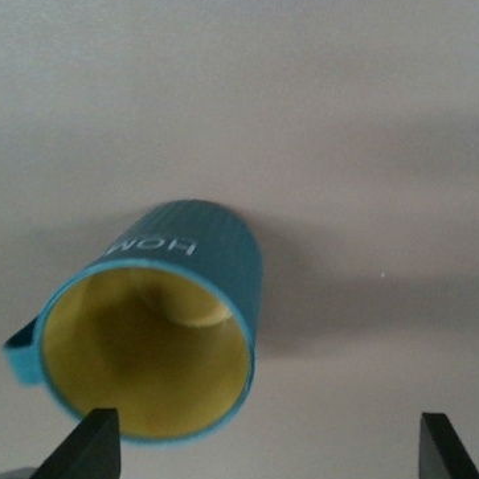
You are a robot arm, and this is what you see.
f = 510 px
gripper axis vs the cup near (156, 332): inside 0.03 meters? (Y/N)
N.
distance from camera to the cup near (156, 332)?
Roughly 0.278 meters.
